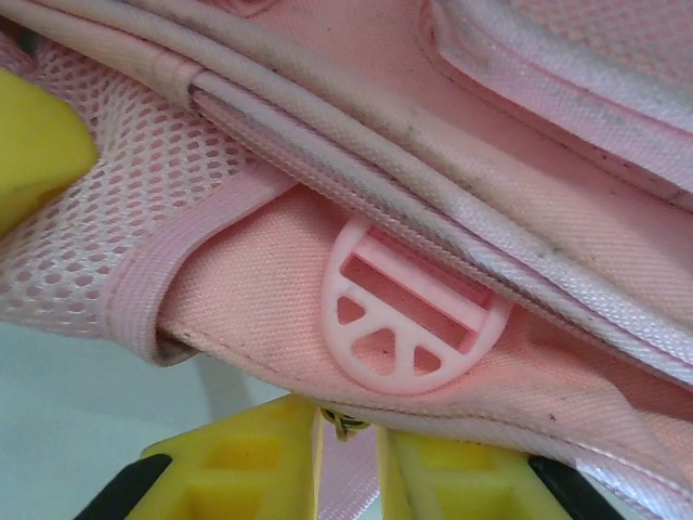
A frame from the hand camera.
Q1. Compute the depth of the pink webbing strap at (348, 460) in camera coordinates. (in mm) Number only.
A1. 154

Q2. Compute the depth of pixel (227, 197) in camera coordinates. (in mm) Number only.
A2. 80

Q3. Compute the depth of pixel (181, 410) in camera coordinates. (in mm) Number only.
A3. 169

